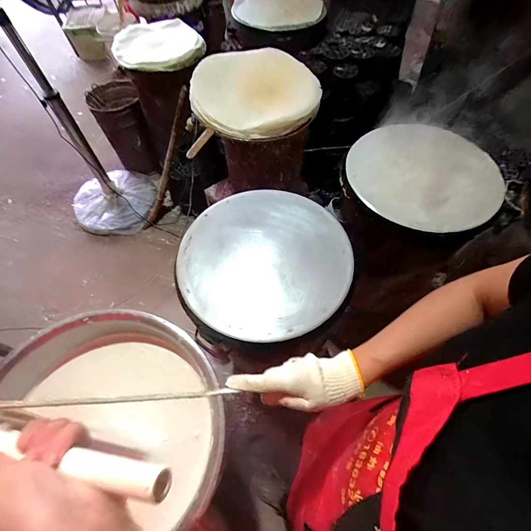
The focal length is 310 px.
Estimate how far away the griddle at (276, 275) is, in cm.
66.3
